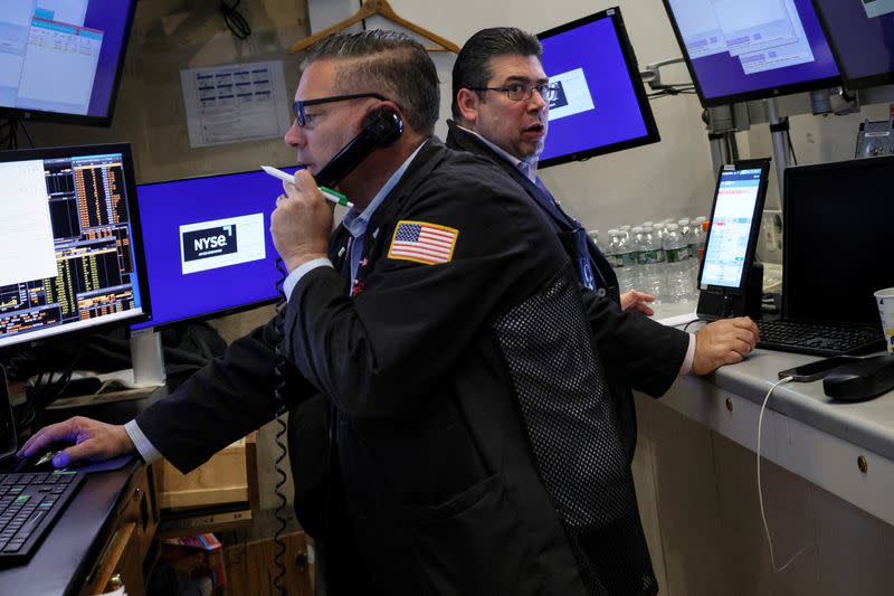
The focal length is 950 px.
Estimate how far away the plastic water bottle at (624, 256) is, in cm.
294.3
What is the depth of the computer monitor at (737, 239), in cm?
206.4
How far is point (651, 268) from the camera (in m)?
2.861
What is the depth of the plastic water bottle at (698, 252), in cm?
289.1
